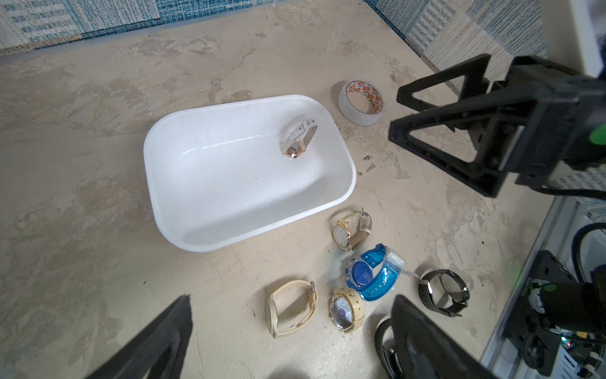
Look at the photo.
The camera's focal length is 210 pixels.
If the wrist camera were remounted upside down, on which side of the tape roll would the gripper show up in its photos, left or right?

right

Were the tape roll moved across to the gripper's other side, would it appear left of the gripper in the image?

yes

